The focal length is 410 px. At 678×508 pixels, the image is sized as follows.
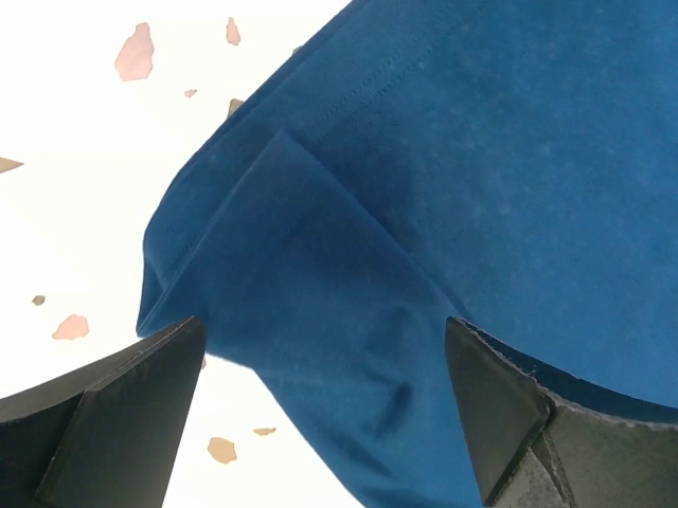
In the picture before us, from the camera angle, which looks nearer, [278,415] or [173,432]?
[173,432]

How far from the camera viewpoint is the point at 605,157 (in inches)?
6.24

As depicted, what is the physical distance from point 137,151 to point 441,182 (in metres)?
0.12

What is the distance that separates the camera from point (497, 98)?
149 millimetres

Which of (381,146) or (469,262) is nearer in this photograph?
(381,146)

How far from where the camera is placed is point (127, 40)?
13.7 centimetres

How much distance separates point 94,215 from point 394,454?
6.88 inches

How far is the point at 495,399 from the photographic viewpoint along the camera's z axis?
0.328 ft

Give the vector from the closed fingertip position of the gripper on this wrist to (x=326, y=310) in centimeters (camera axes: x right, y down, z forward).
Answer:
(0.0, -0.2, 2.8)

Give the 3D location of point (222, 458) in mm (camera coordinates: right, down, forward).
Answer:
(-64, 104, 212)

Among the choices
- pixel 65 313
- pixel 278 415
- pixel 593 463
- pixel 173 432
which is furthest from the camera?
pixel 278 415

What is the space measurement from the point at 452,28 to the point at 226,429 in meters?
0.20

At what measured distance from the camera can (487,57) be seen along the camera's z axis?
0.14 m

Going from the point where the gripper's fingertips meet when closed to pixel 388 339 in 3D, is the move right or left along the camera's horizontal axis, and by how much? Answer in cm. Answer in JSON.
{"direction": "right", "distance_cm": 2.7}

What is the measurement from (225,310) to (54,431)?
104mm

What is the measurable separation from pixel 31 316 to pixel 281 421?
0.12 metres

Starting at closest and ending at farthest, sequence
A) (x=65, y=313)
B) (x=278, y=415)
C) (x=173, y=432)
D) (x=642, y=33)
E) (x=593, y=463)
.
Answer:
(x=593, y=463) < (x=173, y=432) < (x=642, y=33) < (x=65, y=313) < (x=278, y=415)

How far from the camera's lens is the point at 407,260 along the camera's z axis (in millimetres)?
171

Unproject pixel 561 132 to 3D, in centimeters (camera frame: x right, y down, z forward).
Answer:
(8.1, -4.7, 15.4)

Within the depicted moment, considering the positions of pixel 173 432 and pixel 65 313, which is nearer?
pixel 173 432

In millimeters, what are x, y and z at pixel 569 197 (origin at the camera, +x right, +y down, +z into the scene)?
(90, -24, 164)

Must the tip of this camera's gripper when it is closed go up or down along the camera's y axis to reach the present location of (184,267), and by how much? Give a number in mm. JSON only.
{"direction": "up", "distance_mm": 20}

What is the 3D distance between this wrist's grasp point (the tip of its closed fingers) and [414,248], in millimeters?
51

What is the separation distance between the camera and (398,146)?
0.15 meters

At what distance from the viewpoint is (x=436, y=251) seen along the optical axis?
172 millimetres

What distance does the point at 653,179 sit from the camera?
0.534 feet

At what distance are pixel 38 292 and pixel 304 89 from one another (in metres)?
0.14
